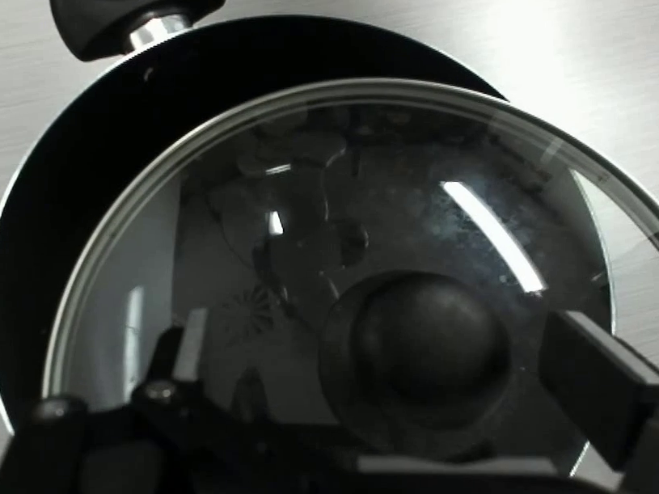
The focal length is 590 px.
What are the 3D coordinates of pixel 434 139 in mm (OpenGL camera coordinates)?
(42, 44, -250)

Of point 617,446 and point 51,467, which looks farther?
point 617,446

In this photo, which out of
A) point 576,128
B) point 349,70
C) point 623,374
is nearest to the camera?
point 623,374

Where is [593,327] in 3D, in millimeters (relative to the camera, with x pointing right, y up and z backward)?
(64, -20, -152)

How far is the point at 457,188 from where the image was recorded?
9.40 inches

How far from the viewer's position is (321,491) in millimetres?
83

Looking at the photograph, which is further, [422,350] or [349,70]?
[349,70]

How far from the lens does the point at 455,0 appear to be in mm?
430

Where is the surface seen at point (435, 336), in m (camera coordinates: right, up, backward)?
(0.030, -0.026, -0.174)

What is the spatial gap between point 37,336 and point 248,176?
0.11m

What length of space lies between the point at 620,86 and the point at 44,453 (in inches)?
16.83

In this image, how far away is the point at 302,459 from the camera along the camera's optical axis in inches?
3.50

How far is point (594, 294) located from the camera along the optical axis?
8.92 inches

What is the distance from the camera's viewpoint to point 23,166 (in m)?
0.24

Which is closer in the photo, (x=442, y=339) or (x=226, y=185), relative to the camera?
(x=442, y=339)

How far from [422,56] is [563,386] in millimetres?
168

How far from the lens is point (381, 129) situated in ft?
0.82

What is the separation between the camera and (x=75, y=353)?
0.20 m

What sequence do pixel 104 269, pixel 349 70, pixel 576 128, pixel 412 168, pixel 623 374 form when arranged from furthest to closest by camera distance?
pixel 576 128
pixel 349 70
pixel 412 168
pixel 104 269
pixel 623 374

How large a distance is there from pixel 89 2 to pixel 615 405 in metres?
0.26

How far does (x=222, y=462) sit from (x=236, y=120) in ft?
0.58

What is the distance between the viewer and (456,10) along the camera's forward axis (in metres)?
0.43

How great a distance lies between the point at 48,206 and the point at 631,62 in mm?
384
